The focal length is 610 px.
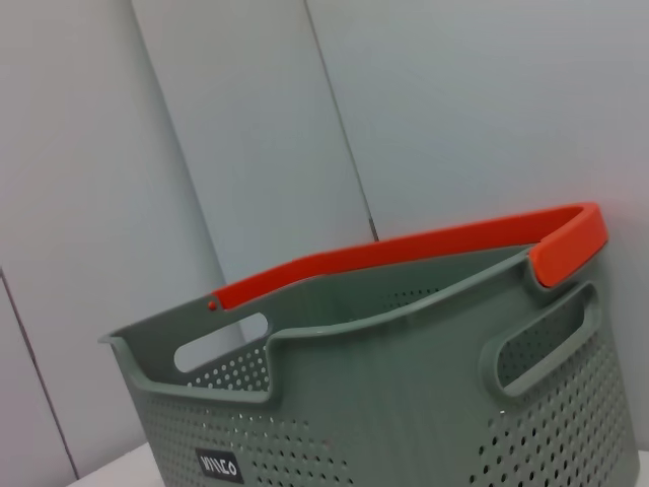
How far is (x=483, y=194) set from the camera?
491 millimetres

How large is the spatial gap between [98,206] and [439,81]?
557 mm

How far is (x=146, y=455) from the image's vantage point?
2.632 ft

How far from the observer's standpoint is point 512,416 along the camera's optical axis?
0.32 meters

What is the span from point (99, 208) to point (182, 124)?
0.538 feet

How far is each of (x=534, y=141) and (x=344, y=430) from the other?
25.7 centimetres

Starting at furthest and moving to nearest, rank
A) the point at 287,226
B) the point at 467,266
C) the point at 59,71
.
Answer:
the point at 59,71 > the point at 287,226 > the point at 467,266

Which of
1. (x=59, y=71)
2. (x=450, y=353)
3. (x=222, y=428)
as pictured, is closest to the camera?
(x=450, y=353)

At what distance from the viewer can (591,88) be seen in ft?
1.31

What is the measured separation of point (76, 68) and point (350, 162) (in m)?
0.47

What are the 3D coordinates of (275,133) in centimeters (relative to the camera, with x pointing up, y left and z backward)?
(12.6, 6.2, -68.7)

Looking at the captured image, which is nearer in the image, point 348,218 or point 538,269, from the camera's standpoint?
point 538,269

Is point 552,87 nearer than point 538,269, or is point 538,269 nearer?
point 538,269

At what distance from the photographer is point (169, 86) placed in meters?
0.85

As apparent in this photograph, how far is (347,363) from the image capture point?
0.948 feet

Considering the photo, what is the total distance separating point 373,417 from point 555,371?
4.81 inches

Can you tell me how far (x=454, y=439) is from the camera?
0.30 metres

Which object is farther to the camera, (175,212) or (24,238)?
(175,212)

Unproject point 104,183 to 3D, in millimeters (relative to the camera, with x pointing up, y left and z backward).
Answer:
(88, 316, -867)

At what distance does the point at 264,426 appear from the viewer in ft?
1.16

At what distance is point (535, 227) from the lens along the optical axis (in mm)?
455

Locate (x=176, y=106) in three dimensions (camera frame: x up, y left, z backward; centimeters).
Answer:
(19.4, 21.2, -85.3)

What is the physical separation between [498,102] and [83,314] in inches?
24.88
